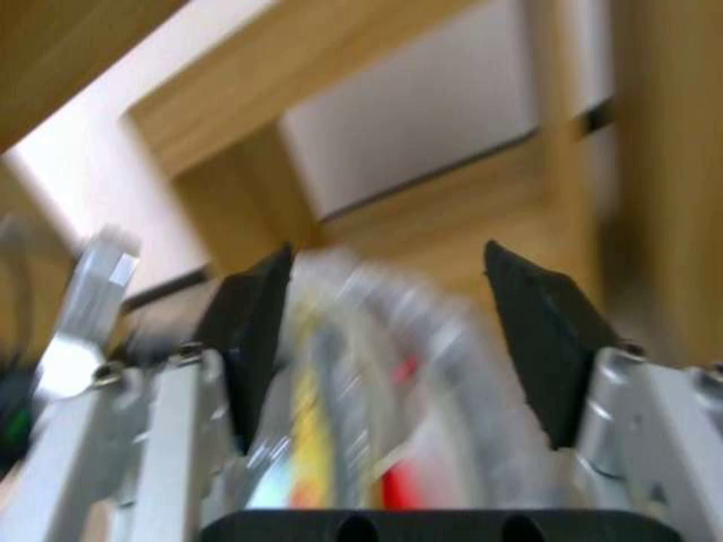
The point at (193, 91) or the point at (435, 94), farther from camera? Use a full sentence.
Looking at the point at (193, 91) and the point at (435, 94), the one further back is the point at (435, 94).
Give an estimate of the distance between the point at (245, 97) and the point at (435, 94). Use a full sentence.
Taking depth into account, the point at (245, 97) and the point at (435, 94) are 21.7 inches apart.
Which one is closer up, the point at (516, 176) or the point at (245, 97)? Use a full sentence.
Looking at the point at (516, 176) and the point at (245, 97), the camera sits closer to the point at (245, 97).
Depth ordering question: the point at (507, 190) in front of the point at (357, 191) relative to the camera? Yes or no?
Yes
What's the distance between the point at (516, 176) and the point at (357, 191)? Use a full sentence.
The point at (516, 176) and the point at (357, 191) sit about 18.3 inches from each other.
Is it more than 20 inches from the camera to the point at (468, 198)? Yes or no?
Yes
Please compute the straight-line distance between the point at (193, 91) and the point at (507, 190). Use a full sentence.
The point at (193, 91) and the point at (507, 190) are 21.9 inches apart.
